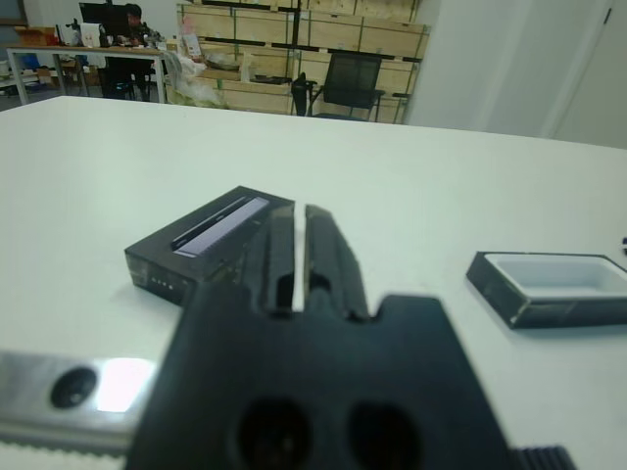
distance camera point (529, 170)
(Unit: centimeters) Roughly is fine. 45
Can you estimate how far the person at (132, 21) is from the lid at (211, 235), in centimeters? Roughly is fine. 399
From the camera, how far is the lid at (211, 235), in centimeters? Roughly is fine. 19
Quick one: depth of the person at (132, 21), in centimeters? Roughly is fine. 301
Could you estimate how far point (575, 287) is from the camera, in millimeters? 201
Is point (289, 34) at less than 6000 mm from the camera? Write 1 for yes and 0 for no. 1
